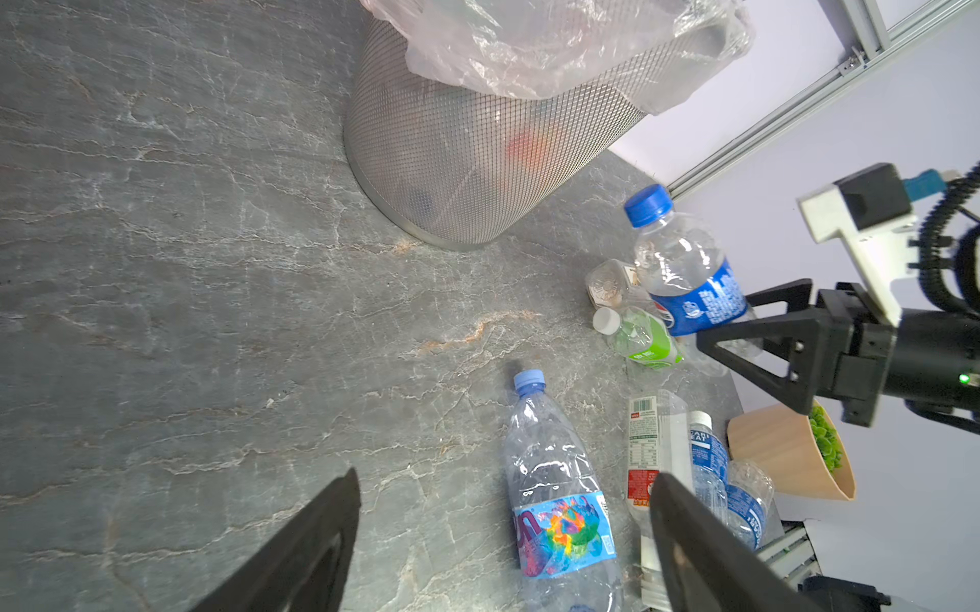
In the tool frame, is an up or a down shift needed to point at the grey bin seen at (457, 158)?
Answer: Up
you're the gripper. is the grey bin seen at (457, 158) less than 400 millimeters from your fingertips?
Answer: Yes
